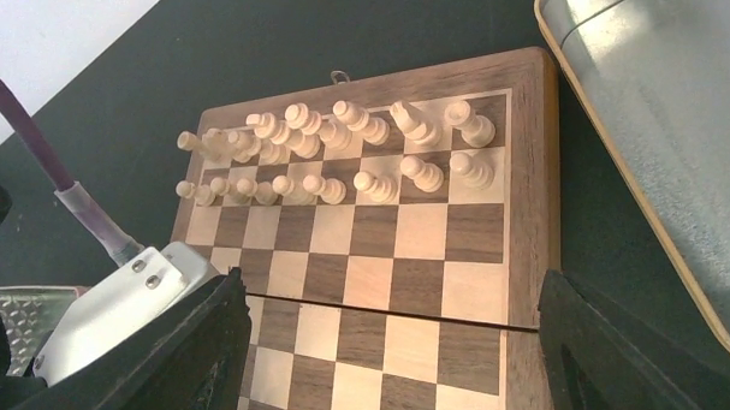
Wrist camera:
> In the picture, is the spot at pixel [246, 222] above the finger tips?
yes
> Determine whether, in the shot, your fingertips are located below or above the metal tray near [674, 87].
below
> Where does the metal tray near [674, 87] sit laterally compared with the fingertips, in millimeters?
right: 141 millimeters
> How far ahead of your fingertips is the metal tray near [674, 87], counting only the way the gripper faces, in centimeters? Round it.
around 15 centimeters
